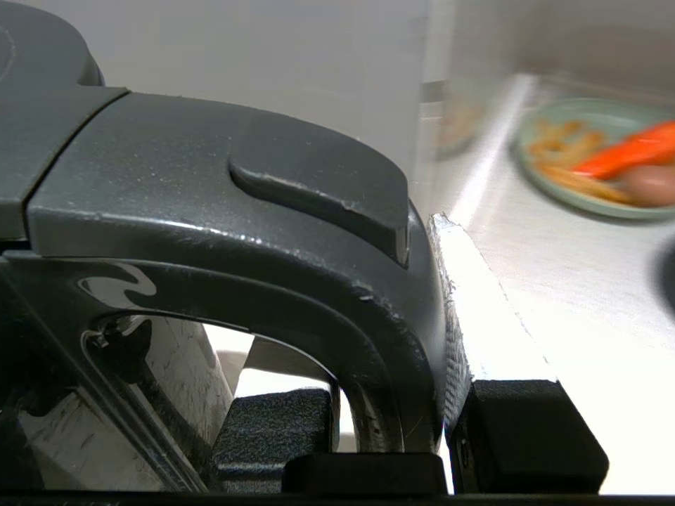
Q: In terms of depth, which comes first from the camera: point column 549, row 48 or point column 142, row 54?
A: point column 142, row 54
Q: What distance is there between point column 605, row 391 and point column 142, row 54?
A: 381 mm
Q: I'd like the distance from the camera to point column 517, row 298.
A: 388 mm
